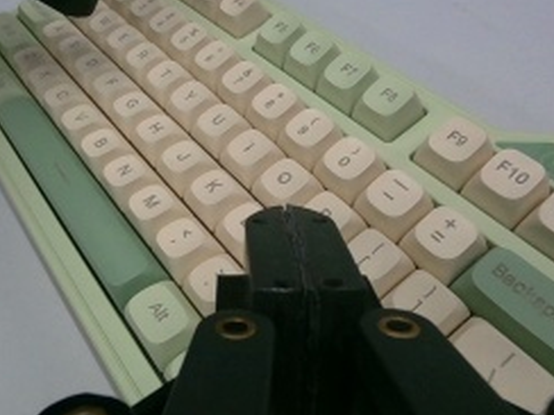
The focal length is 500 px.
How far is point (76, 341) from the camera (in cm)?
16.9
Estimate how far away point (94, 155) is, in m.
0.180
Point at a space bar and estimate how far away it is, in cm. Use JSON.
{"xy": [121, 259], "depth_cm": 15.3}
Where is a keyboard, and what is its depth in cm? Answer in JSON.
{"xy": [180, 109], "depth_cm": 18.7}
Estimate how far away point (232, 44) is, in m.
0.210
